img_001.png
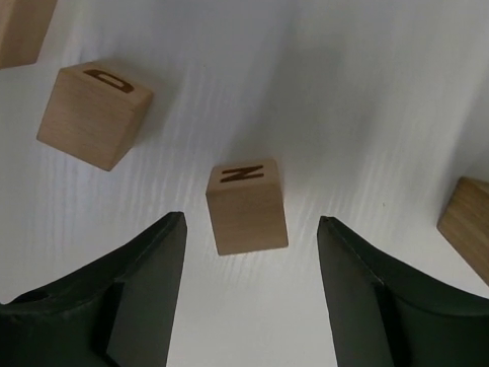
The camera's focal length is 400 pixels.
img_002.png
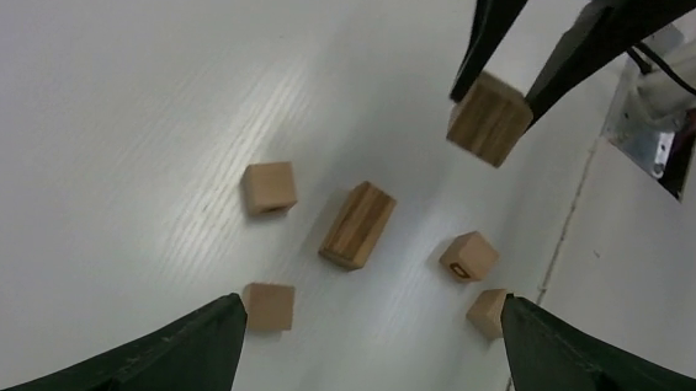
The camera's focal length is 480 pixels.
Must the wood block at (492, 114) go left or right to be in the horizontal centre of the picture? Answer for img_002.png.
left

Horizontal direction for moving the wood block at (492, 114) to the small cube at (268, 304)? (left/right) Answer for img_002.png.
left

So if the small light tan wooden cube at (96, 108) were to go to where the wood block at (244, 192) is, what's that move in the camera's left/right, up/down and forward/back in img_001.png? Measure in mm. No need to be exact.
53 millimetres right, 31 millimetres down, 11 millimetres forward

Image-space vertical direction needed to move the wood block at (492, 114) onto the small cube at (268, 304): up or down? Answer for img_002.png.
down

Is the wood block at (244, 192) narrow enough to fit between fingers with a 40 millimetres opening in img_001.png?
yes

